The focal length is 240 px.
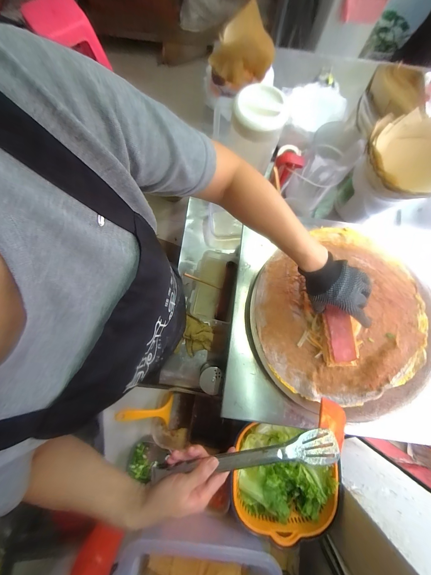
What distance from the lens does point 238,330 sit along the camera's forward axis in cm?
51.3

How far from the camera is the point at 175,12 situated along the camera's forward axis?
1.60m

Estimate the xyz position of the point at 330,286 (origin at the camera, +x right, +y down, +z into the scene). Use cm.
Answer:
(18.7, -0.2, 38.3)

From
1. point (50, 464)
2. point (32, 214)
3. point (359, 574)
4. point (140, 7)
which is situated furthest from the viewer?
point (140, 7)

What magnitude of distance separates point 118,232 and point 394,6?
1.71 meters

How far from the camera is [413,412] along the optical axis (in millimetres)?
485

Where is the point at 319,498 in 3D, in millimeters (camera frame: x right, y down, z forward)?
(242, 492, 549)

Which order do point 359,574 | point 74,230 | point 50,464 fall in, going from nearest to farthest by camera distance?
point 74,230 < point 50,464 < point 359,574

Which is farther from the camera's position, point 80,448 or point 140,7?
point 140,7

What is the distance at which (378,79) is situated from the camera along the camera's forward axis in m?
0.61

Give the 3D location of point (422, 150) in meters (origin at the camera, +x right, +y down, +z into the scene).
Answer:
(0.496, -0.327, 0.562)

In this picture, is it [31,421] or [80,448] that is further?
[80,448]

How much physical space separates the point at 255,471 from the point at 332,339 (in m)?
0.41

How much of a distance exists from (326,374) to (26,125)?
1.779 ft

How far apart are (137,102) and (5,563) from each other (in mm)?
1014

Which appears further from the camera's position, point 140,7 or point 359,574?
point 140,7

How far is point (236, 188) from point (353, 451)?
86.5 cm

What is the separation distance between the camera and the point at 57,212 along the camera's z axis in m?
0.18

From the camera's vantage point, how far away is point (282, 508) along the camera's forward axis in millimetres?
550

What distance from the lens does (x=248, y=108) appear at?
53.1 centimetres

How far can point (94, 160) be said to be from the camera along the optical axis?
19.3cm

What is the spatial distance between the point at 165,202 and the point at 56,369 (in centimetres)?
152.8

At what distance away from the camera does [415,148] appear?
0.57m
